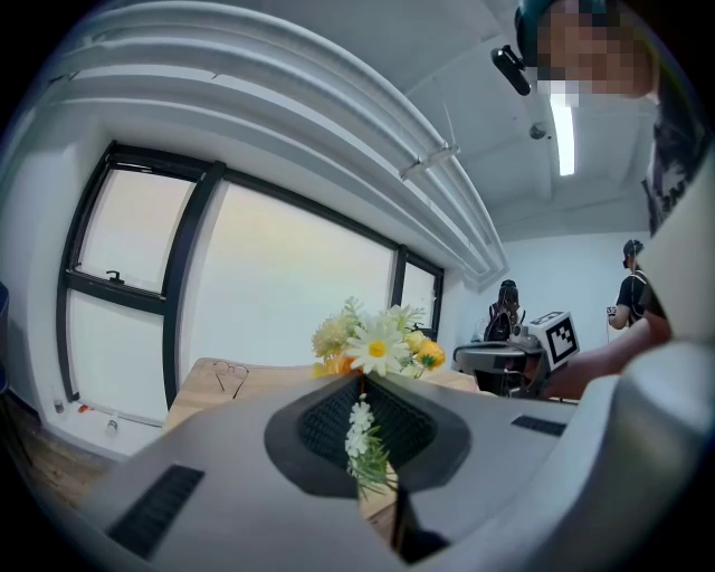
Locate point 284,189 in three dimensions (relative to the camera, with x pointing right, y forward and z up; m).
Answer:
(-0.486, 0.976, 0.649)

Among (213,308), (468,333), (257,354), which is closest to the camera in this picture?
(213,308)

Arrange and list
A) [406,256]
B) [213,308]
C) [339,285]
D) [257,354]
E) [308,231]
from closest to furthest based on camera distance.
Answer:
[213,308] → [257,354] → [308,231] → [339,285] → [406,256]

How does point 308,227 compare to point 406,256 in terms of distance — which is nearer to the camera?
point 308,227

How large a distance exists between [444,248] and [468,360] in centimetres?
168.9

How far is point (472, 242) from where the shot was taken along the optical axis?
168.8cm

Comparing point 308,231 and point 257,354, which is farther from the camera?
point 308,231

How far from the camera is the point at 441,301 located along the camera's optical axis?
2.082 meters

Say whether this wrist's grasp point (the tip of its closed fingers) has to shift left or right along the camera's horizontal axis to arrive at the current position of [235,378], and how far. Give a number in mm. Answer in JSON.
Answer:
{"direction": "left", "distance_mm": 431}

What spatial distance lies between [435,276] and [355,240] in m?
1.273

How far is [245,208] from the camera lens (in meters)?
0.894

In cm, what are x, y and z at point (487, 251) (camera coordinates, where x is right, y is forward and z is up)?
(164.8, 180.5, 44.5)

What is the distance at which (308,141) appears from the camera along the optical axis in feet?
2.583

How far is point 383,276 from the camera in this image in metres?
1.597

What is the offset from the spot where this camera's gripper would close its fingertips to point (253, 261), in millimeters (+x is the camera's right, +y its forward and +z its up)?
(-652, 827, 208)

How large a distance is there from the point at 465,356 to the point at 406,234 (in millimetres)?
1317

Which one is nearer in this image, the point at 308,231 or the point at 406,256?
the point at 308,231

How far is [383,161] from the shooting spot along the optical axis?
0.921m

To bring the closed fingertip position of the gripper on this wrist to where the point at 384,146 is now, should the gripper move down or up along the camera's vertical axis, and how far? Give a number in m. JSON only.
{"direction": "up", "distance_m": 0.841}

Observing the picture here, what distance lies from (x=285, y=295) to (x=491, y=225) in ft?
6.064

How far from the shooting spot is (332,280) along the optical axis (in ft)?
4.170

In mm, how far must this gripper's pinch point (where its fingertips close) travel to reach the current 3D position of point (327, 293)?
1162

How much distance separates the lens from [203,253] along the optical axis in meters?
0.761

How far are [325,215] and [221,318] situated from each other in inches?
38.38

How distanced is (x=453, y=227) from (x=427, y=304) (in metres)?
0.947

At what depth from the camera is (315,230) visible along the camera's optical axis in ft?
3.899

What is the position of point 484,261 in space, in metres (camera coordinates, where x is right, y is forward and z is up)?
(1.850, 2.112, 0.366)
